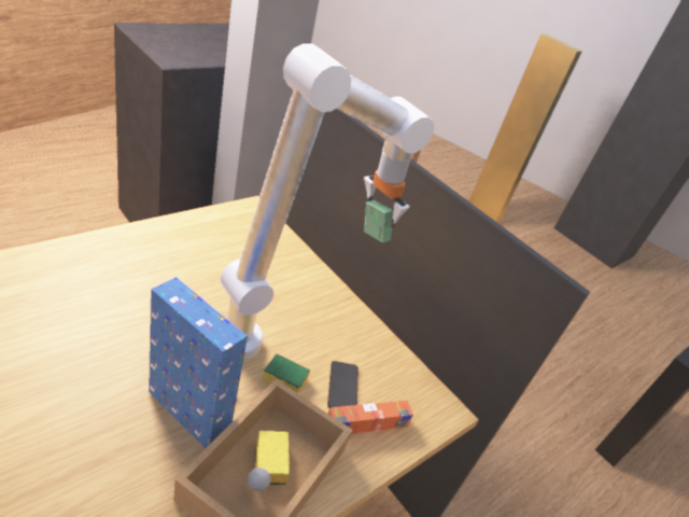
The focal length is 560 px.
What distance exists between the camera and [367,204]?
1.382 meters

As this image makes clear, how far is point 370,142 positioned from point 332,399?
29.28 inches

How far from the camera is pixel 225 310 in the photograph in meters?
1.449

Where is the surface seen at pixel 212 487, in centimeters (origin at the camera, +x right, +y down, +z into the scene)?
(-25.3, 43.9, 107.7)

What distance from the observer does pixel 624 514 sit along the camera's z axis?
2.138 metres

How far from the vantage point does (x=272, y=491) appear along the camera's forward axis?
1.097 metres

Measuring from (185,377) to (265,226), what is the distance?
332 millimetres

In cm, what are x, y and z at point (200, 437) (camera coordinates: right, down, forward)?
(-29.0, 36.2, 113.3)

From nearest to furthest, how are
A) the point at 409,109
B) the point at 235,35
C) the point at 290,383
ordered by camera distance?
the point at 409,109, the point at 290,383, the point at 235,35

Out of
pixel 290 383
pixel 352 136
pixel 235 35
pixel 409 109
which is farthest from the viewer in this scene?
pixel 235 35

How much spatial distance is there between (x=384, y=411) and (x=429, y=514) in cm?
80.7

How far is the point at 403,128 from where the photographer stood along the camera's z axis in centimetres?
117.1

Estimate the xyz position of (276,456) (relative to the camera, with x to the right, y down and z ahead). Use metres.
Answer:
(-0.136, 0.392, 1.113)

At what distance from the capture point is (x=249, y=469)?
1123mm

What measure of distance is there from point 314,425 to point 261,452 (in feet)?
0.455

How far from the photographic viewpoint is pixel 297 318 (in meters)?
1.487

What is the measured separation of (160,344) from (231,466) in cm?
28.4

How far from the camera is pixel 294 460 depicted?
1.160 metres

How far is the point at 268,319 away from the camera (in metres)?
1.460

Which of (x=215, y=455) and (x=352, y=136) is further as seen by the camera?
(x=352, y=136)

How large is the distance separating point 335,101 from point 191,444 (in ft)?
2.406

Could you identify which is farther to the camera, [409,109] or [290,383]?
[290,383]
